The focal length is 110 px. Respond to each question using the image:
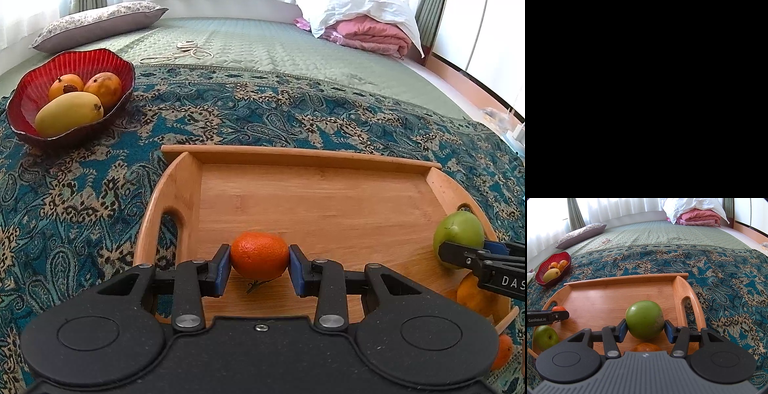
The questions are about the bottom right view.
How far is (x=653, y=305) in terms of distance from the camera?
0.430 ft

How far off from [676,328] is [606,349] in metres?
0.065

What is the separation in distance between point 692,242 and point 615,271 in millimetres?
418

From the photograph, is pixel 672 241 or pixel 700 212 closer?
pixel 672 241

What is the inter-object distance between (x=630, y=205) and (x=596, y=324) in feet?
5.150

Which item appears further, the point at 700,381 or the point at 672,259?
the point at 672,259

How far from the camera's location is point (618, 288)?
272 mm

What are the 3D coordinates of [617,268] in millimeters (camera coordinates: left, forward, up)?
(99, 363, 87)

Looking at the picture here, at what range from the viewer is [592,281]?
28.5 cm

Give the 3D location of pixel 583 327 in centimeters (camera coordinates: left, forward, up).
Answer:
(12.7, 19.7, -6.7)

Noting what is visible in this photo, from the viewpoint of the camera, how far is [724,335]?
6.03 inches

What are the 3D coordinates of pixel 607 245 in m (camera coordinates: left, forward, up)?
(0.242, 0.625, 0.308)

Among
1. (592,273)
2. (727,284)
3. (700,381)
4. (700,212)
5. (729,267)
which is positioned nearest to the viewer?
(700,381)

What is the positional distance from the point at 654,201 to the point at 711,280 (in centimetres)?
142.8

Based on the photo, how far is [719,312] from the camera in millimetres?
189

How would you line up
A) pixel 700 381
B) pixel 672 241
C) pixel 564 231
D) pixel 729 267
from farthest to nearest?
pixel 564 231 → pixel 672 241 → pixel 729 267 → pixel 700 381

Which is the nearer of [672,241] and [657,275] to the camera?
[657,275]

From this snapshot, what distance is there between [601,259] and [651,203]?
49.13 inches

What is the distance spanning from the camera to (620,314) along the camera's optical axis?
0.700 feet

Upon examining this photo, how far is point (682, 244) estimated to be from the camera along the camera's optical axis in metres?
0.485

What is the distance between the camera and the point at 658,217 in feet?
4.137

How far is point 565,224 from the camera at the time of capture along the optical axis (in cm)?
107.3

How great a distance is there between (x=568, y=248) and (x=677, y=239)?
3.693 ft
